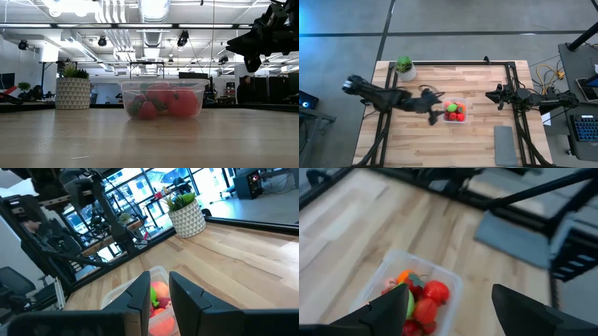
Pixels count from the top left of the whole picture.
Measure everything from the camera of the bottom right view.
distance from fingertips to the orange pc at (403, 276) (centimetres): 27
